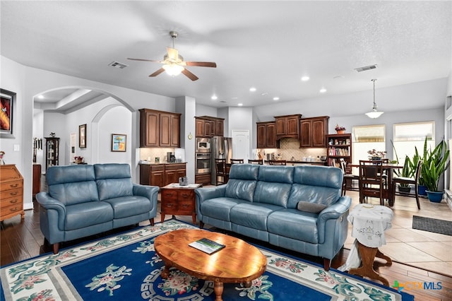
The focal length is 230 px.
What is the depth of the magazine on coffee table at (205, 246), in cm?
225.4
